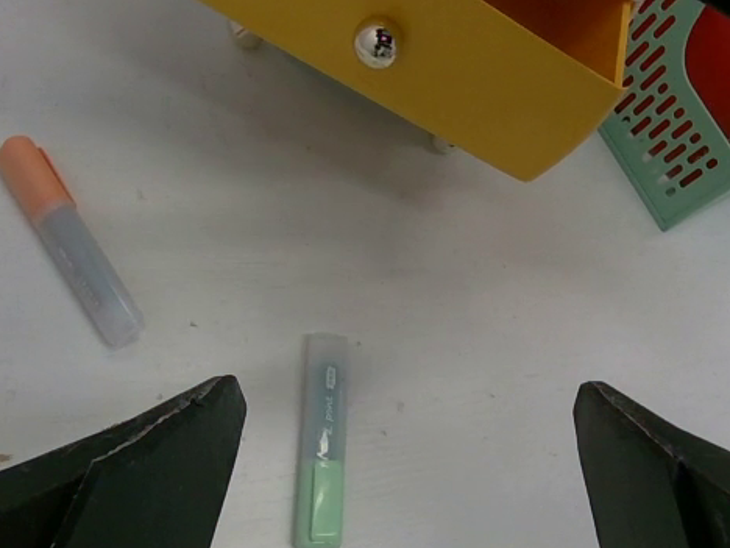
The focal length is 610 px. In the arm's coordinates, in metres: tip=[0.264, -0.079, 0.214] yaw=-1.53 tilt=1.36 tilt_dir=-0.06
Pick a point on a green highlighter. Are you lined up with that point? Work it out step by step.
Green highlighter: pixel (323, 427)
Going straight down, the gripper lands at: (246, 510)
Error right in the image ≈ 0.032 m
Error up in the image ≈ 0.045 m
Image right, in the arm's axes = (cos(yaw), sin(yaw)) = (cos(-1.53), sin(-1.53)) = (0.041, -0.999)
Image up, in the arm's axes = (-sin(yaw), cos(yaw)) = (0.999, 0.041)
Move = error right * image right + error up * image up = 0.032 * (0.041, -0.999) + 0.045 * (0.999, 0.041) = (0.046, -0.030) m
Target = tip + move = (0.264, -0.079) + (0.046, -0.030) = (0.310, -0.109) m
Length of the move = sqrt(0.046^2 + (-0.030)^2) = 0.055 m
Lined up (within 0.02 m)? 0.055 >= 0.02, so no
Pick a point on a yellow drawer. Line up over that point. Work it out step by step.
Yellow drawer: pixel (507, 67)
Going straight down, the gripper lands at: (246, 510)
Error right in the image ≈ 0.062 m
Error up in the image ≈ 0.180 m
Image right, in the arm's axes = (cos(yaw), sin(yaw)) = (cos(-1.53), sin(-1.53)) = (0.041, -0.999)
Image up, in the arm's axes = (-sin(yaw), cos(yaw)) = (0.999, 0.041)
Move = error right * image right + error up * image up = 0.062 * (0.041, -0.999) + 0.180 * (0.999, 0.041) = (0.182, -0.055) m
Target = tip + move = (0.264, -0.079) + (0.182, -0.055) = (0.446, -0.134) m
Length of the move = sqrt(0.182^2 + (-0.055)^2) = 0.190 m
Lined up to begin with (within 0.02 m)? 0.190 >= 0.02, so no
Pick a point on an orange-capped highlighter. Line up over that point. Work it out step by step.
Orange-capped highlighter: pixel (28, 174)
Going straight down, the gripper lands at: (246, 510)
Error right in the image ≈ -0.133 m
Error up in the image ≈ 0.149 m
Image right, in the arm's axes = (cos(yaw), sin(yaw)) = (cos(-1.53), sin(-1.53)) = (0.041, -0.999)
Image up, in the arm's axes = (-sin(yaw), cos(yaw)) = (0.999, 0.041)
Move = error right * image right + error up * image up = -0.133 * (0.041, -0.999) + 0.149 * (0.999, 0.041) = (0.143, 0.139) m
Target = tip + move = (0.264, -0.079) + (0.143, 0.139) = (0.407, 0.060) m
Length of the move = sqrt(0.143^2 + 0.139^2) = 0.199 m
Lined up to begin with (within 0.02 m)? 0.199 >= 0.02, so no
